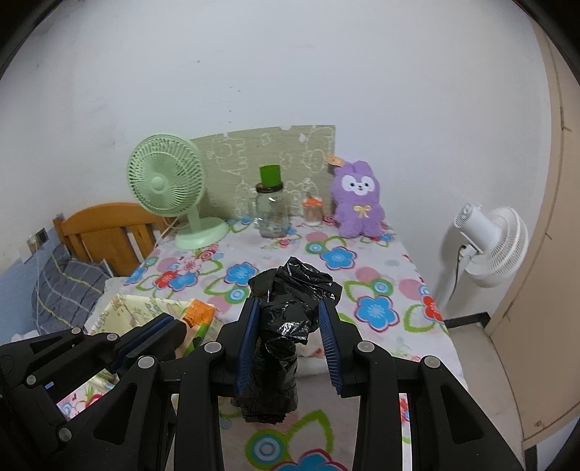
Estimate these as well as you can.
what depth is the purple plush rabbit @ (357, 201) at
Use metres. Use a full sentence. In this image, the depth of the purple plush rabbit @ (357, 201) is roughly 0.539 m.
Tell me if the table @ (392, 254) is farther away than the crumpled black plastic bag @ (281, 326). yes
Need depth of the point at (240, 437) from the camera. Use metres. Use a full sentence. Relative to the camera, the point at (240, 437) sits at a depth of 0.195 m.
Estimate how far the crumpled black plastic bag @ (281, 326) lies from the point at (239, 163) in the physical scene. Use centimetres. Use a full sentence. The Euclidean distance from the point at (239, 163) to the crumpled black plastic bag @ (281, 326) measures 62.2 cm.
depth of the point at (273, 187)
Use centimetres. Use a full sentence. The point at (273, 187) appears at a camera distance of 52.5 cm.
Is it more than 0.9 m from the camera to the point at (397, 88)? no
